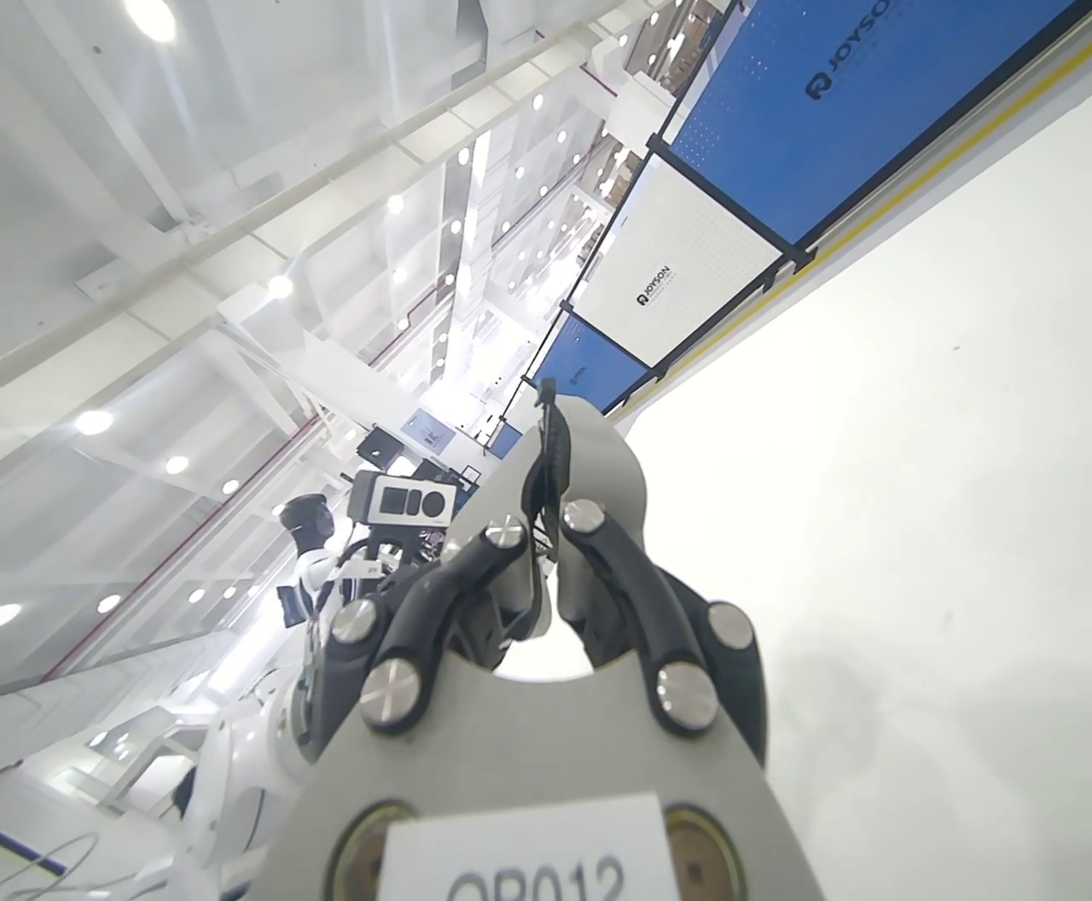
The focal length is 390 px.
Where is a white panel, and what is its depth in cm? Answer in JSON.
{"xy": [682, 274], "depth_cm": 260.6}
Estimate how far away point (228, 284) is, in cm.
501.1
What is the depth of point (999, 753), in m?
0.128
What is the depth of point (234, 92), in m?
4.651
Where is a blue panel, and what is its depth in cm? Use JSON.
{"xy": [855, 112], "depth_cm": 168.9}
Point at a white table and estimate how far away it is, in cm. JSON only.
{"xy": [894, 511], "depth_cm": 21.6}
